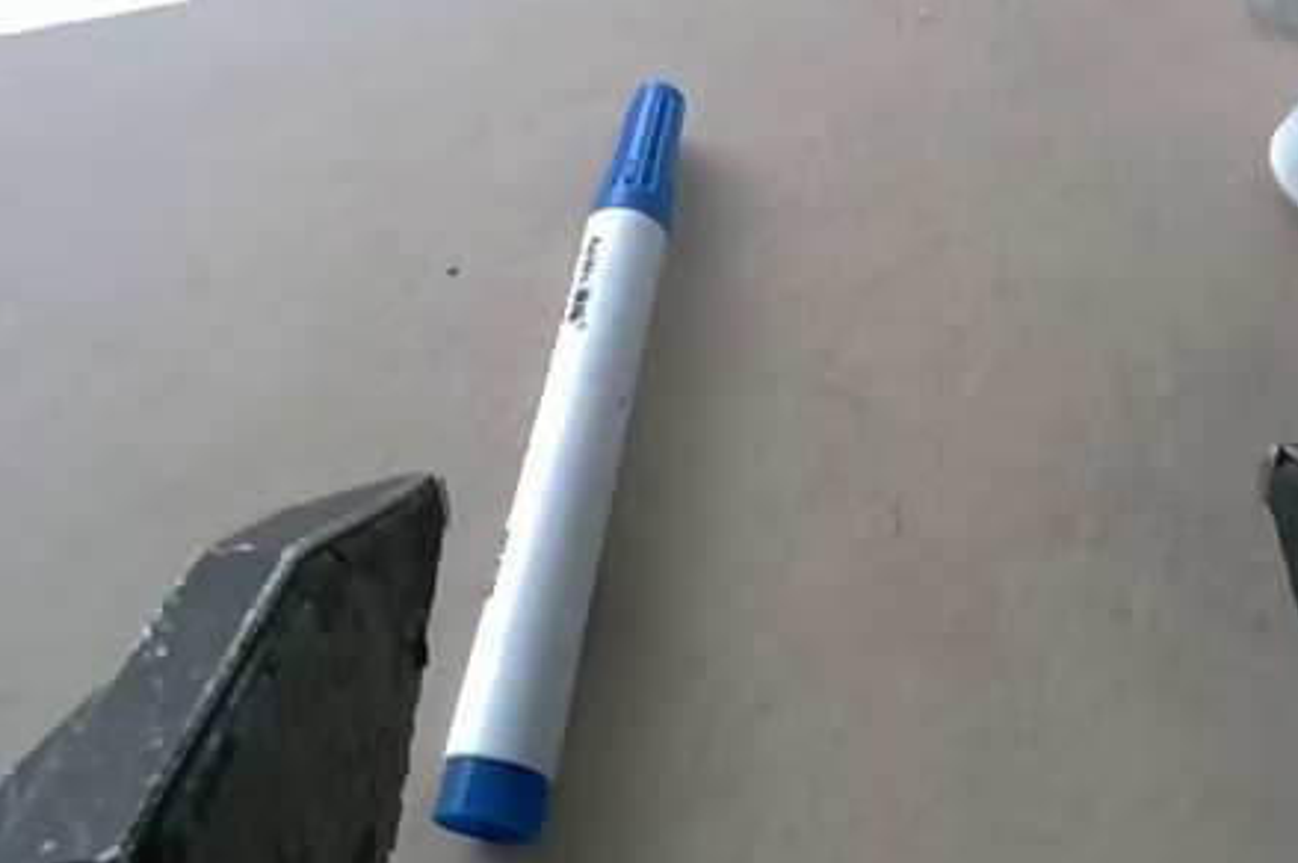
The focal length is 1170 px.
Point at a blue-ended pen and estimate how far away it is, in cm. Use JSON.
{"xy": [521, 672], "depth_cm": 14.7}
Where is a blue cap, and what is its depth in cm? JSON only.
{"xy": [640, 178], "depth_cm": 19.4}
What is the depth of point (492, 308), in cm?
18.5
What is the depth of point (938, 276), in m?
0.202
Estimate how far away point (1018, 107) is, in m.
0.227
